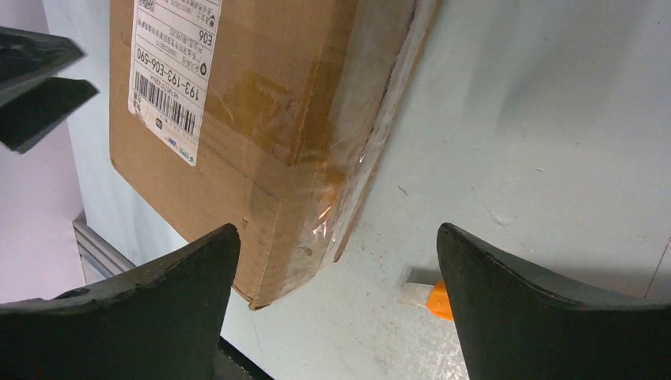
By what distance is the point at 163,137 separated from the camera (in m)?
0.190

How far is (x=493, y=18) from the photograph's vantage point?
15.6 cm

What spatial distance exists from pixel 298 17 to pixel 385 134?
87mm

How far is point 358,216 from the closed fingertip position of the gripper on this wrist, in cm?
8.2

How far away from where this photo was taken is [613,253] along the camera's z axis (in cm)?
15.1

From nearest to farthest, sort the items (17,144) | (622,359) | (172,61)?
1. (622,359)
2. (172,61)
3. (17,144)

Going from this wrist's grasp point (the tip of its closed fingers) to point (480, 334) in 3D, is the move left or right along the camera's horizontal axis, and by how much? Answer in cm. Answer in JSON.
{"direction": "right", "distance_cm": 4.4}

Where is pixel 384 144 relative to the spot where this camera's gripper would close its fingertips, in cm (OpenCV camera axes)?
(2.7, -4.5, 4.9)

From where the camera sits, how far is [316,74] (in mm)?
122

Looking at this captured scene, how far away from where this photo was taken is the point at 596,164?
0.483ft

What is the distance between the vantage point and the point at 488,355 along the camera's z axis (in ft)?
0.322

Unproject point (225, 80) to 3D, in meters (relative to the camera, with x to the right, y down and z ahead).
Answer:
(-0.050, -0.049, 0.150)

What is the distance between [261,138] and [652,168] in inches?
6.31

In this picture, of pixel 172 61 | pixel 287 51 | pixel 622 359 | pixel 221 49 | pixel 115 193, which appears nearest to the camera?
pixel 622 359

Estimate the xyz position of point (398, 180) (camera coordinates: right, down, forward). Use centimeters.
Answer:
(3.6, -0.6, 20.6)

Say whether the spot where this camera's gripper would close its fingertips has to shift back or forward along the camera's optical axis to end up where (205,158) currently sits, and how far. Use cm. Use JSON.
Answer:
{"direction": "forward", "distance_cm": 2.0}

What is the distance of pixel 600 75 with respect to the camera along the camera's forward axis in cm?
13.9

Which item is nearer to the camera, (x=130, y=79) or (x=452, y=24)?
(x=452, y=24)

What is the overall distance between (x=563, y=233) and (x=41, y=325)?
18.8 centimetres

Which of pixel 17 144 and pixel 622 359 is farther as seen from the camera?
pixel 17 144

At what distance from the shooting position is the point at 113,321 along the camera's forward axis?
2.66 inches

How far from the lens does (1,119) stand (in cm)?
26.0

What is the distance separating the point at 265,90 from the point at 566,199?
0.472ft

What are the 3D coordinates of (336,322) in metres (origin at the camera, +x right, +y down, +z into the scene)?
(-0.001, 0.105, 0.270)

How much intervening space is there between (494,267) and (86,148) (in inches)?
22.87

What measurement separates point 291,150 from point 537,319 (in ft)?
0.321
